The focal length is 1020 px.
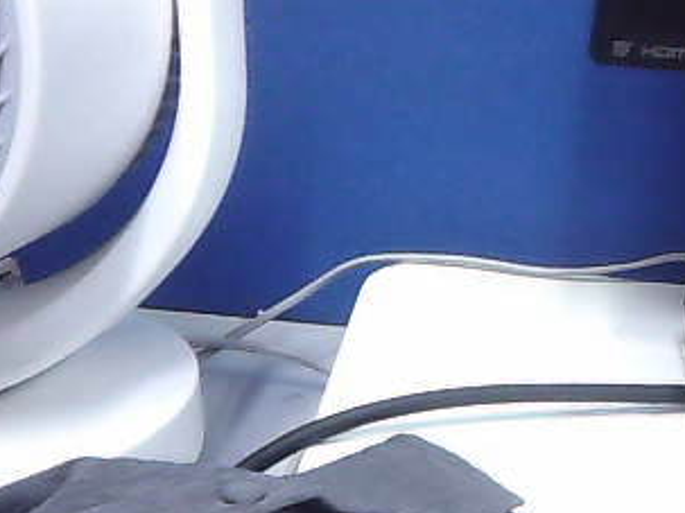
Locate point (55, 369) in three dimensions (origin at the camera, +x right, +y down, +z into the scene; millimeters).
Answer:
(-112, 45, 414)

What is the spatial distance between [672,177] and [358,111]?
174mm

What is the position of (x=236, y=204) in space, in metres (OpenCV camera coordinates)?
(-0.060, -0.029, 0.593)

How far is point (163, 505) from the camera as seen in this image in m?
0.261

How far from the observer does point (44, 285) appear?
15.71 inches

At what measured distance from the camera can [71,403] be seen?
0.394 metres

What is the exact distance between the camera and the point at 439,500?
0.316m

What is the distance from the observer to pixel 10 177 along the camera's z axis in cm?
30.9

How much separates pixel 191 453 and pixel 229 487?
144 mm

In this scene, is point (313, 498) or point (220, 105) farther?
point (220, 105)

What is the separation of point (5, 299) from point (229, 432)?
117mm

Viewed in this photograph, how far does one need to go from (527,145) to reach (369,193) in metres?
0.092

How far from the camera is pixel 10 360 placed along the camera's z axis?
0.388 metres

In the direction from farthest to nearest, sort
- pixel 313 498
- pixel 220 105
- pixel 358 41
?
1. pixel 358 41
2. pixel 220 105
3. pixel 313 498

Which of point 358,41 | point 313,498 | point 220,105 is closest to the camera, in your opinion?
point 313,498

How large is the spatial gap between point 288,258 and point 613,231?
0.614 ft

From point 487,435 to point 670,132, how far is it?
241mm

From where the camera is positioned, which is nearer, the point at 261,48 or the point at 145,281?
the point at 145,281

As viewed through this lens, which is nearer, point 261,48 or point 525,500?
point 525,500

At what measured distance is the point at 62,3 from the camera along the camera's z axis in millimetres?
304

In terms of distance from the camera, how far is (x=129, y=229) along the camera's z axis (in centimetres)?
39.2

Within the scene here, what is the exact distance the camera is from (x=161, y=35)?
36.4 cm

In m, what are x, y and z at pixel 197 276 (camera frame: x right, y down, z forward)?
(-0.084, 0.012, 0.615)
